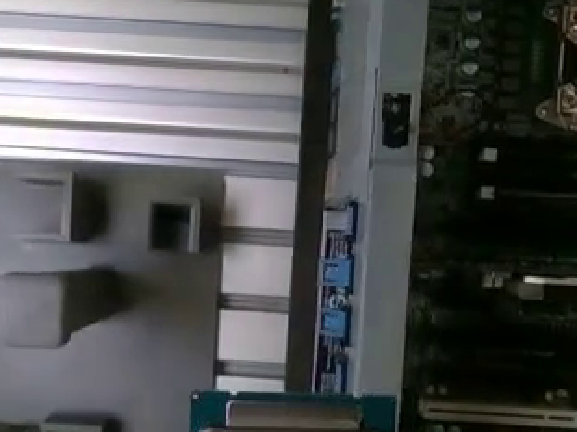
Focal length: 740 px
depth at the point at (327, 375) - 409 mm.
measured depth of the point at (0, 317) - 283 mm.
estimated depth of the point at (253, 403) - 162 mm.
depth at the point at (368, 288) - 264 mm.
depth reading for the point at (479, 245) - 418 mm.
